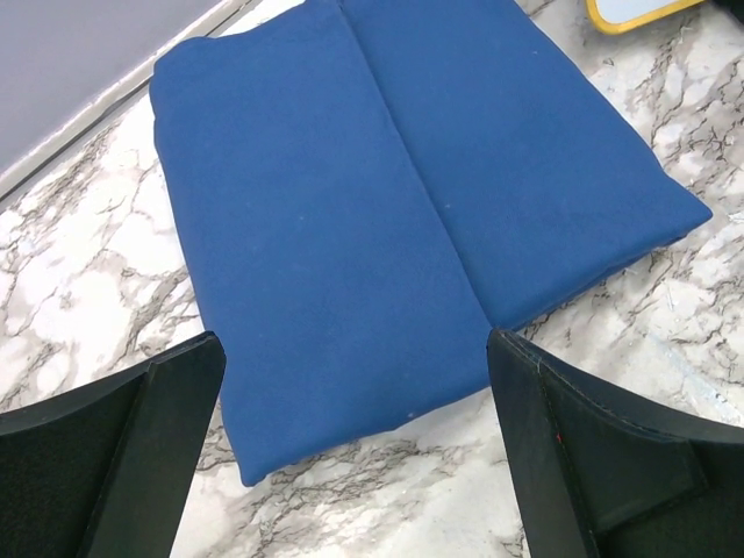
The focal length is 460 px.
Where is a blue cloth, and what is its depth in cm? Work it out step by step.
Location: (399, 177)
Endpoints: (190, 274), (609, 107)
Span in pixels = sqrt((609 - 190)**2 + (274 - 107)**2) = 451 px
Real span ~ 27.5 cm
Depth = focal length * real span / span in pixels = 460 * 27.5 / 451 = 28.0 cm
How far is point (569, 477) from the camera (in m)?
0.09
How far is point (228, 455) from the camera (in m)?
0.31
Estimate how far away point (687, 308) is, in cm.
27.5
